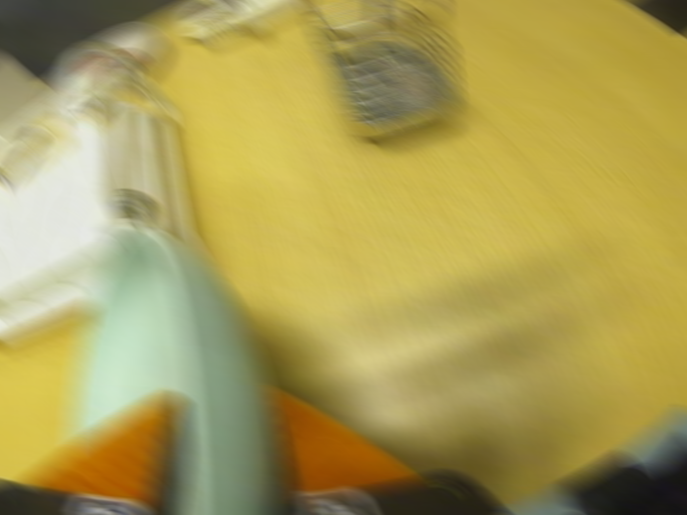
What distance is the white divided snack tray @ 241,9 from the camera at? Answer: 16.3 inches
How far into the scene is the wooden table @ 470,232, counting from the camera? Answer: 8.6 inches
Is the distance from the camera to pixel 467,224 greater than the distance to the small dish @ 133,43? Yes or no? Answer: No
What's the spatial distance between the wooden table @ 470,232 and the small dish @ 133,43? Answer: 22.1 inches
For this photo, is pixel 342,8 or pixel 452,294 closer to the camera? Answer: Pixel 452,294
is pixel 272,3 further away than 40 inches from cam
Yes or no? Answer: No
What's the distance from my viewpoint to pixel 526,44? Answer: 11.3 inches
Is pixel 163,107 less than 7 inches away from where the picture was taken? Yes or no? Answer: No
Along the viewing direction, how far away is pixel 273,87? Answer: 13.1 inches
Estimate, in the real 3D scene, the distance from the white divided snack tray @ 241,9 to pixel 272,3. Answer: 1.6 inches
